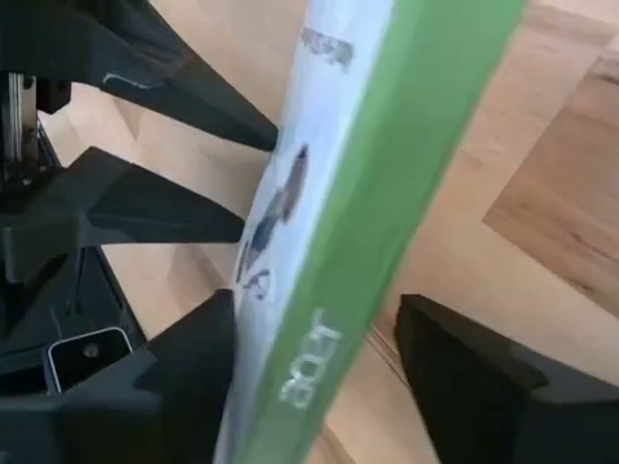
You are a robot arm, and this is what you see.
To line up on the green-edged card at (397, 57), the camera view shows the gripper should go up.
